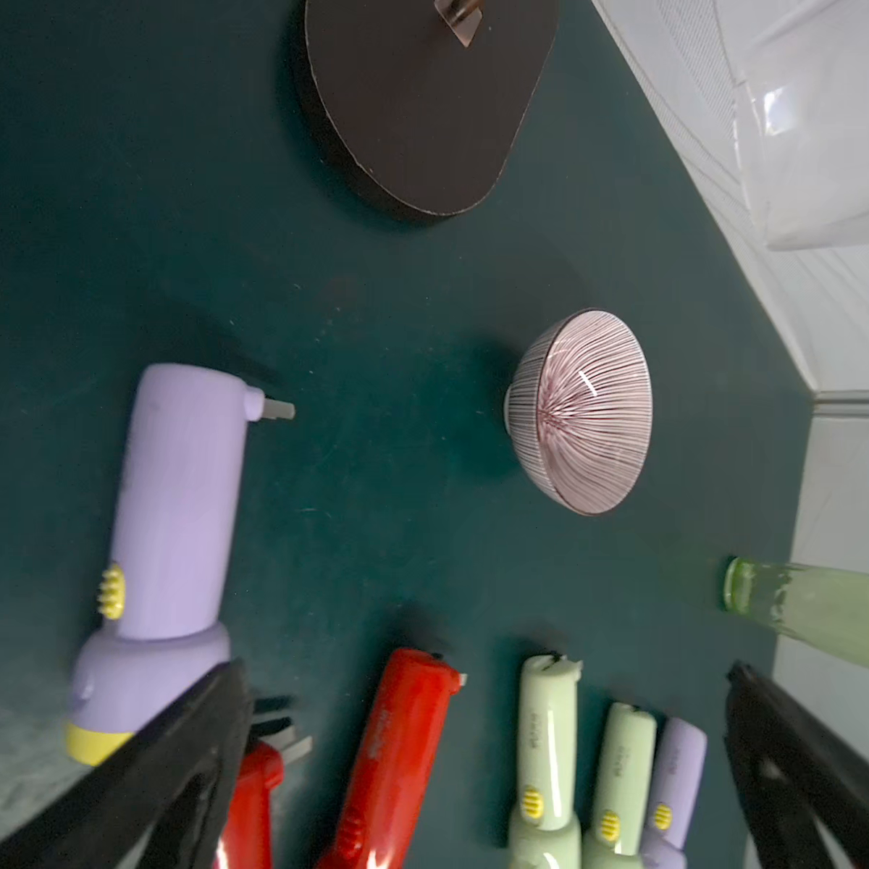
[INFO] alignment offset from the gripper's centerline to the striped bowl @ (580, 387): right: 6.2 centimetres; down: 4.2 centimetres
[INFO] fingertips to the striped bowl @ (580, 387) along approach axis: 23.9 centimetres
